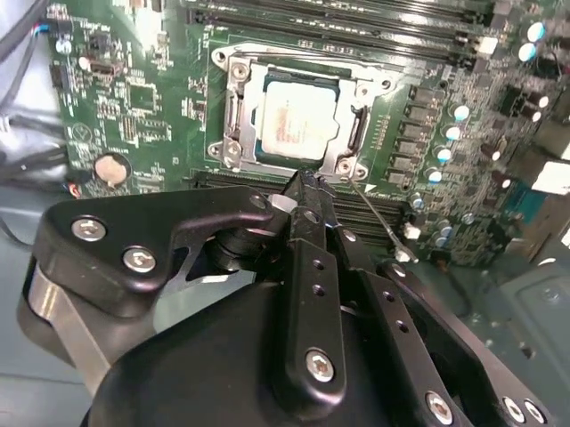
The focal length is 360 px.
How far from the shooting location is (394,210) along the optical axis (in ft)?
0.785

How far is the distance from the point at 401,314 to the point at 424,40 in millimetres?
158

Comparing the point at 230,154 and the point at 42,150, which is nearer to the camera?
the point at 230,154

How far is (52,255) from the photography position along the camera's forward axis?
6.5cm

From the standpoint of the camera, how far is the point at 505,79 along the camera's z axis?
195 mm

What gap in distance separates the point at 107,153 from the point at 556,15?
0.264 metres

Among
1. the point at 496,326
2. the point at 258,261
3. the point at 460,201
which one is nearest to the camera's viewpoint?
the point at 258,261

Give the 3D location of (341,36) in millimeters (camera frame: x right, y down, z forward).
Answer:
(31, -93, 185)

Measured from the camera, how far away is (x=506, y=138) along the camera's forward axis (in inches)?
8.36

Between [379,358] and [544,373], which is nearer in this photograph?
[379,358]

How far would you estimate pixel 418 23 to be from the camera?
0.595 feet

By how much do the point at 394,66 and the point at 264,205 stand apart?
0.432 ft

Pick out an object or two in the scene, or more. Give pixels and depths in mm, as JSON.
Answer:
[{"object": "thin locking lever", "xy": [394, 237], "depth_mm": 240}, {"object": "cpu cover", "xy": [239, 115], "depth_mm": 206}]

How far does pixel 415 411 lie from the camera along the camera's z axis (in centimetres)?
6.2

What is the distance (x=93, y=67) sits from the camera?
0.189 meters

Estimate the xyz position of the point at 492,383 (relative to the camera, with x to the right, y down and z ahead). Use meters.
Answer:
(0.049, 0.041, 0.082)

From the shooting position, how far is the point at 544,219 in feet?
0.712
